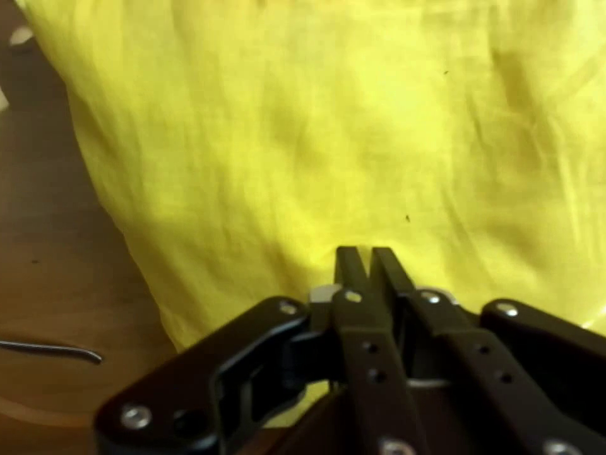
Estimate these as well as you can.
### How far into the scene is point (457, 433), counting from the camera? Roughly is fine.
9 cm

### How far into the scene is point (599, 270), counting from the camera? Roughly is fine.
29 cm

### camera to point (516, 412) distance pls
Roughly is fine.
8 cm

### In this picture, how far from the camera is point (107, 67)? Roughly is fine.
21 cm

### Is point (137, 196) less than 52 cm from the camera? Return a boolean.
True

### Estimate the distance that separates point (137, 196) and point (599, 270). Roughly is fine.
28 cm

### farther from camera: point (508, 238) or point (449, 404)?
Point (508, 238)

